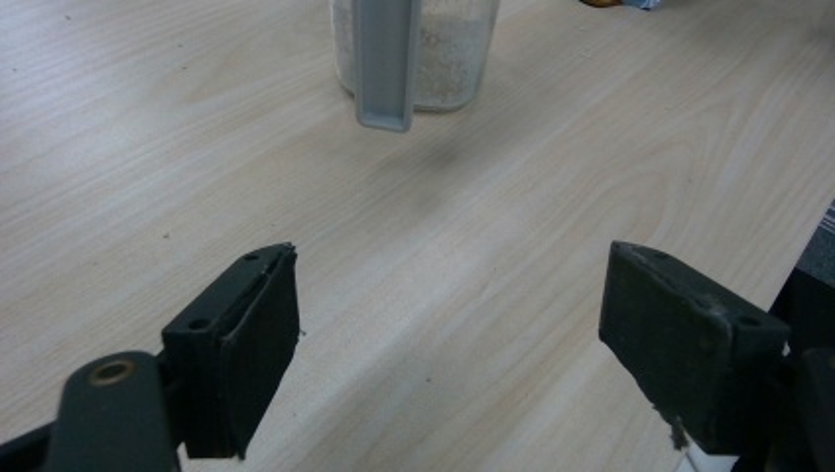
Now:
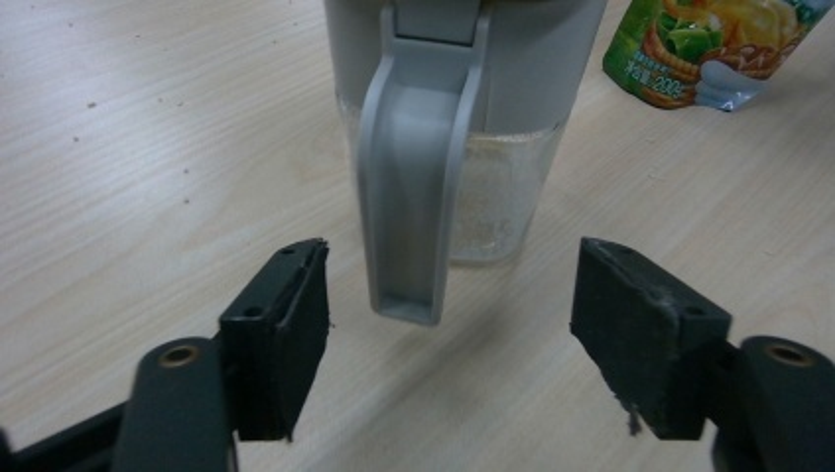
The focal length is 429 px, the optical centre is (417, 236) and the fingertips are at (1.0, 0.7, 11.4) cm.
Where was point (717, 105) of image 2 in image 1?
[639, 4]
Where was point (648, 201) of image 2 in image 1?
[578, 72]
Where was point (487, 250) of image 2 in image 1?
[446, 99]
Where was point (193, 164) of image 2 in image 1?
[186, 40]
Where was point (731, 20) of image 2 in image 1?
out of view
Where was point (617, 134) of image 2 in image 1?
[556, 24]
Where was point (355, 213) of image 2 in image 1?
[335, 77]
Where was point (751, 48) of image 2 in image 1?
out of view
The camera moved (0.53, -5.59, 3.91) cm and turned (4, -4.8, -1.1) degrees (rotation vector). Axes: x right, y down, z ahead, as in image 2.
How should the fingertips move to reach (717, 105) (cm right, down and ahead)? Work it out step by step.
In image 1: (639, 4)
Lens distortion: small
Corrected for the turn = (639, 4) rotated by (-4, 4.8, 1.1) degrees = (682, 36)
Disparity in y = 36 − 105 = -69 px
Pixels from centre = 36 − 236 = -200 px
Depth = (focal length × move down − pixels from centre × move ahead) ÷ disparity = (429 × (-5.59) − (-200) × 3.91) ÷ (-69) = (-2398.11 − (-782)) ÷ (-69) = -1616.11 ÷ (-69) = 23.4 cm
Right of the camera ≈ 16.5 cm
Down from the camera ≈ -7.3 cm
From the fingertips = (right, down, depth) − fingertips = (16.5, -7.3, 23.4) − (1.0, 0.7, 11.4) = (15.5, -8.0, 12.0) cm
Would the fingertips close on that exact spot? no
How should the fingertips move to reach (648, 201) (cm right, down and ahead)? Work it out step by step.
In image 1: (578, 72)
Lens distortion: small
Corrected for the turn = (578, 72) rotated by (-4, 4.8, 1.1) degrees = (619, 104)
Disparity in y = 104 − 201 = -97 px
Pixels from centre = 104 − 236 = -132 px
Depth = (focal length × move down − pixels from centre × move ahead) ÷ disparity = (429 × (-5.59) − (-132) × 3.91) ÷ (-97) = (-2398.11 − (-516.12)) ÷ (-97) = -1881.99 ÷ (-97) = 19.4 cm
Right of the camera = (x − centre x) × depth ÷ focal length = (648 − 417) × 19.4 ÷ 429 = 10.4 cm
Down from the camera = (y − centre y) × depth ÷ focal length = (201 − 236) × 19.4 ÷ 429 = -1.6 cm
From the fingertips = (right, down, depth) − fingertips = (10.4, -1.6, 19.4) − (1.0, 0.7, 11.4) = (9.4, -2.3, 8.0) cm
Would the fingertips close on that exact spot? no
